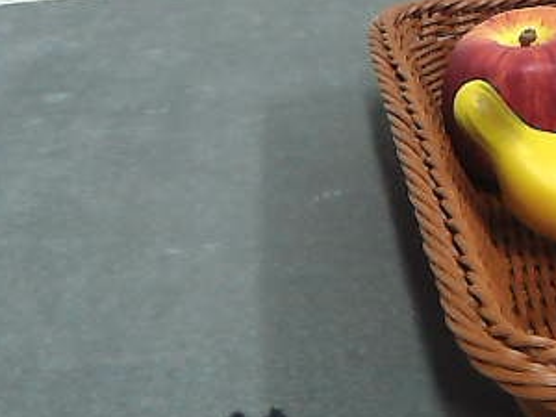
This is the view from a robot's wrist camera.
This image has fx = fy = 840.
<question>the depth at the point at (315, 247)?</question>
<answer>36.5 cm</answer>
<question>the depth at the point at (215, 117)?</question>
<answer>48.7 cm</answer>
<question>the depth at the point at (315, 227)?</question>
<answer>37.8 cm</answer>
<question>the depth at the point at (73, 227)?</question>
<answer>39.6 cm</answer>
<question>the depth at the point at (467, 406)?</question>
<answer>27.7 cm</answer>
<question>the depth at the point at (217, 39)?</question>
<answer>60.7 cm</answer>
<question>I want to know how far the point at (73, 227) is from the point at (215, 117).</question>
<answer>12.6 cm</answer>
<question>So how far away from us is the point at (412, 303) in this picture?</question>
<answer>32.6 cm</answer>
